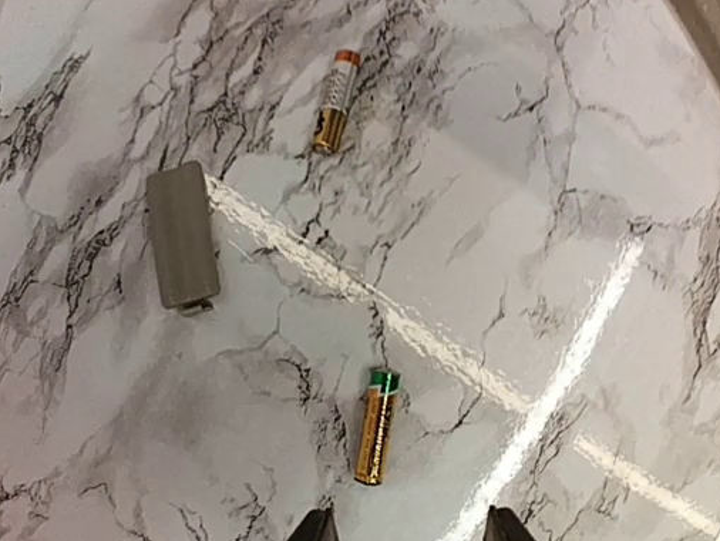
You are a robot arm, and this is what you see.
(1) What distance is point (330, 319) from the camera at?
Solution: Somewhere near 175 millimeters.
(2) Give me the depth of point (137, 214).
Solution: Its depth is about 180 millimeters.
(3) how far away is point (612, 395) from the camera in this shot
Solution: I'd say 171 millimeters.
(4) From the camera's point of view, is point (104, 237) more than 100 millimeters away?
Solution: yes
(5) From this vantage point, how far off is point (107, 442)?
Solution: Around 170 millimeters.
(6) Need depth of point (168, 209) from the camera.
Solution: 176 millimeters from the camera.
(7) what is distance of point (474, 412) to the camera
Solution: I'd estimate 171 millimeters.
